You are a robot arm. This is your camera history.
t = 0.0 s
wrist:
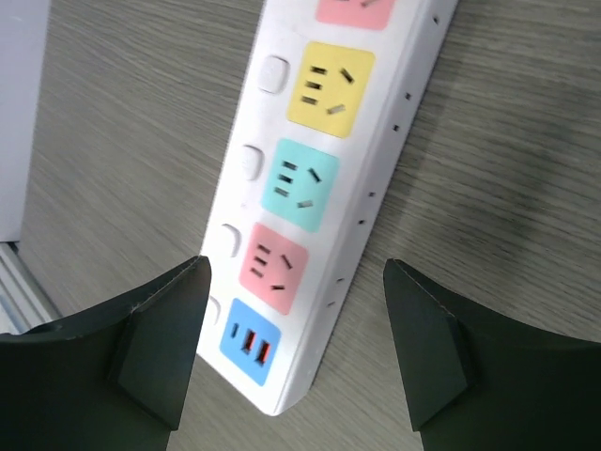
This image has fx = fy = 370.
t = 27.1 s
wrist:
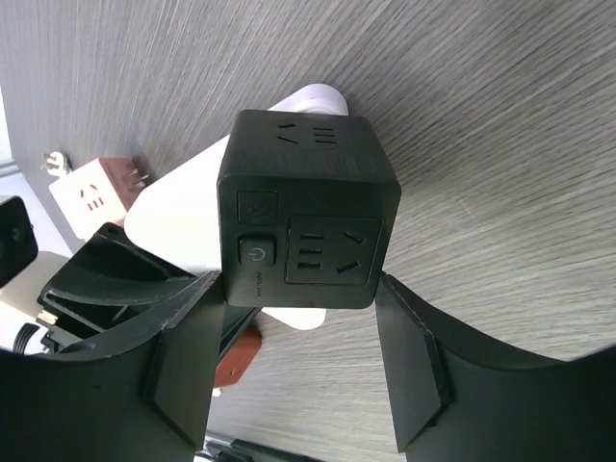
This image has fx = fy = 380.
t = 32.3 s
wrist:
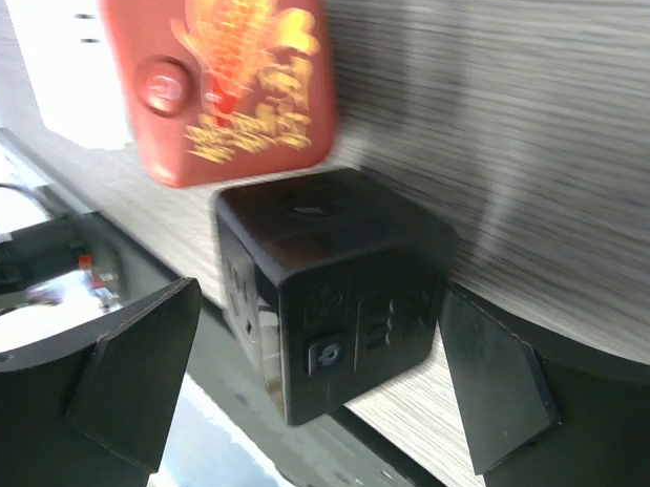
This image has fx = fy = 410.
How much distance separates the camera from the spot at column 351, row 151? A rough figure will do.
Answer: 16 cm
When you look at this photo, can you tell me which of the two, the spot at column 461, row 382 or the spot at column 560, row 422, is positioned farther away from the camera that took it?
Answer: the spot at column 461, row 382
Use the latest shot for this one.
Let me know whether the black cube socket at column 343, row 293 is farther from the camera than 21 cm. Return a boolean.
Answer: false
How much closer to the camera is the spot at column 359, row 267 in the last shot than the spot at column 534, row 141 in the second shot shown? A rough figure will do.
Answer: 4 cm
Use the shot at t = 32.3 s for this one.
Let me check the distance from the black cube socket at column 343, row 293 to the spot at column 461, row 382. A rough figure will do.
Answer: 5 cm
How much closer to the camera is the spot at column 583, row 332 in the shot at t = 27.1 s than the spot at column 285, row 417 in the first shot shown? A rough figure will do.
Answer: 5 cm
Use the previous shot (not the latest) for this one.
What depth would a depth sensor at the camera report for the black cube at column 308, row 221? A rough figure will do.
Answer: 12 cm
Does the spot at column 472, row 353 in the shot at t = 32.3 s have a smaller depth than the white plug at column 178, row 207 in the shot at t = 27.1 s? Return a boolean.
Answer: true
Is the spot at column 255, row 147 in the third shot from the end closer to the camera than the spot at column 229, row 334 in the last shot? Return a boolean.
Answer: true
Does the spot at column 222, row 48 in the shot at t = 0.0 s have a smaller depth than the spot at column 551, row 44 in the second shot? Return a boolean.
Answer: false
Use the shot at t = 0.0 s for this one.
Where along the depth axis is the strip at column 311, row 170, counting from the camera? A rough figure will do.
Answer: 16 cm
